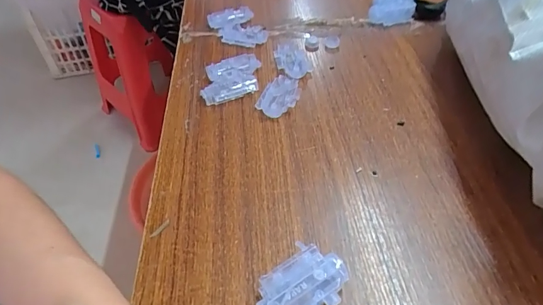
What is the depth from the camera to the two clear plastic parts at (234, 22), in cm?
59.6
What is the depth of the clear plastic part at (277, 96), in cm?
47.0
